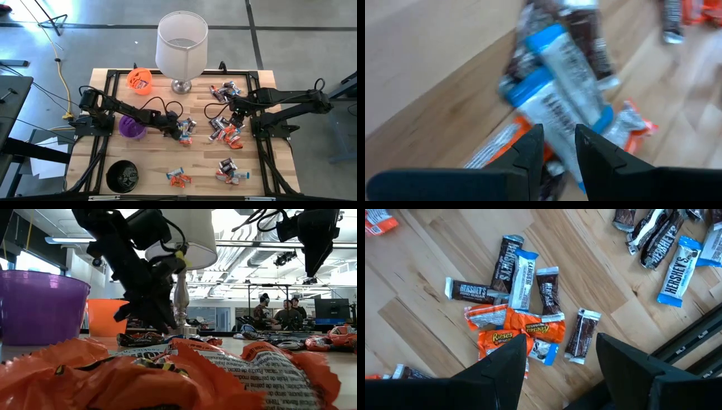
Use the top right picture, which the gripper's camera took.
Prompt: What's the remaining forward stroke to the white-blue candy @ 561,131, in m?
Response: around 0.010 metres

